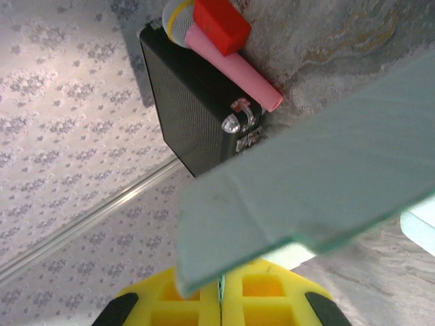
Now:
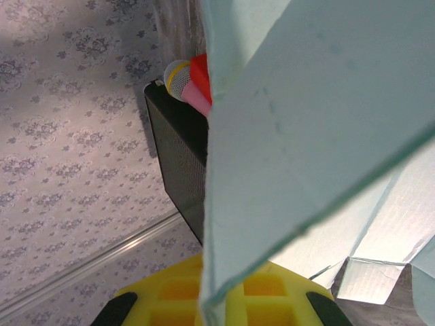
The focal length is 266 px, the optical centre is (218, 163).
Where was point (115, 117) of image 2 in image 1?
[105, 65]
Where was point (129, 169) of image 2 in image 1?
[124, 120]
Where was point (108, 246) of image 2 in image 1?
[109, 197]
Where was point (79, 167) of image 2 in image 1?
[72, 122]
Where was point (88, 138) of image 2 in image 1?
[79, 90]
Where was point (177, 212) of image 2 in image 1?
[175, 159]
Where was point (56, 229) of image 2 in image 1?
[57, 186]
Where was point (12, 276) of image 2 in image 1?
[22, 231]
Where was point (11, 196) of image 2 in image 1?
[8, 156]
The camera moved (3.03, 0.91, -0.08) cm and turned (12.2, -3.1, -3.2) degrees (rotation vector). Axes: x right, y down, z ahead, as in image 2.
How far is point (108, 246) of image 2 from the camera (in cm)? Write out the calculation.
In image 1: (109, 197)
Lens distortion: small
Without the rotation = (109, 197) rotated by (-12.2, 3.1, 3.2) degrees = (117, 250)
Parallax in x = 117 - 108 = 9 px, too small to triangulate
Depth ≈ 81.5 cm
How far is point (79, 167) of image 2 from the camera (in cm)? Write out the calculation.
In image 1: (72, 122)
Lens distortion: small
Without the rotation = (72, 122) rotated by (-12.2, 3.1, 3.2) degrees = (93, 172)
Parallax in x = 93 - 79 = 14 px
Pixels from centre = 93 - 218 = -125 px
Depth = (focal length · move right - pixels from centre · move ahead) / parallax = (266 · 3.03 - (-125) · (-0.08)) / 14 = (805.98 - 10) / 14 = 795.98 / 14 = 56.9 cm
